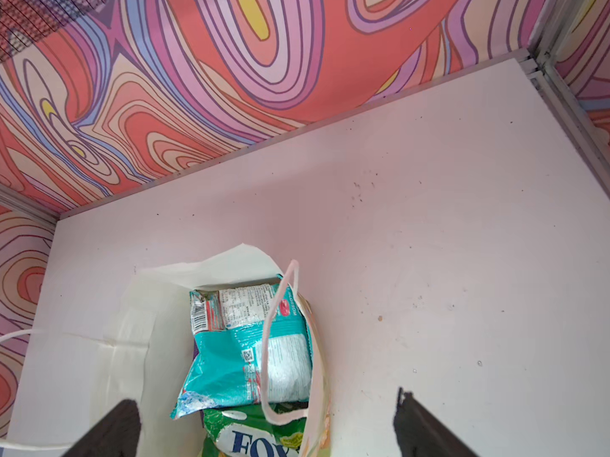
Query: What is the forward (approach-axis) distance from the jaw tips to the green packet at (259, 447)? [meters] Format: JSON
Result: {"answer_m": 0.094}
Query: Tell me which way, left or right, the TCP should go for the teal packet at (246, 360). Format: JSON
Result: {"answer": "left"}
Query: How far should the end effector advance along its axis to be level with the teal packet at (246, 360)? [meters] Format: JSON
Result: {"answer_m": 0.155}
